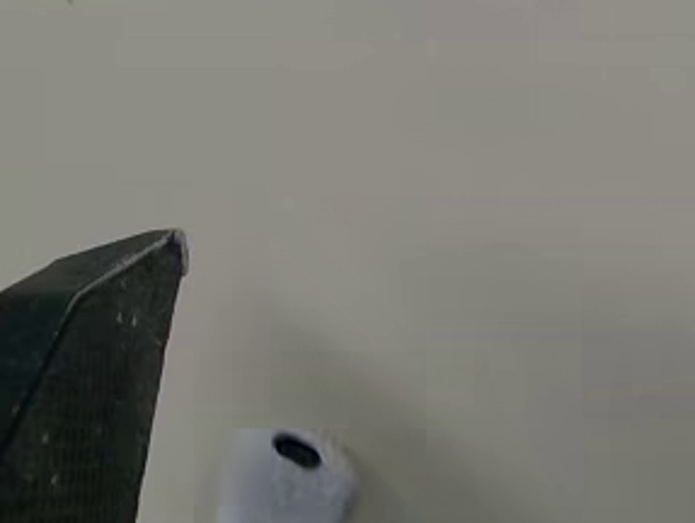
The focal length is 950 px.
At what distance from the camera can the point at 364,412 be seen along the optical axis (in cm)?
13.2

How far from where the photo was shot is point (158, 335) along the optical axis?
100 mm

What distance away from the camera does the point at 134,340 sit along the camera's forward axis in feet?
0.298

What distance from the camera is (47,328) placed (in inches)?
2.89
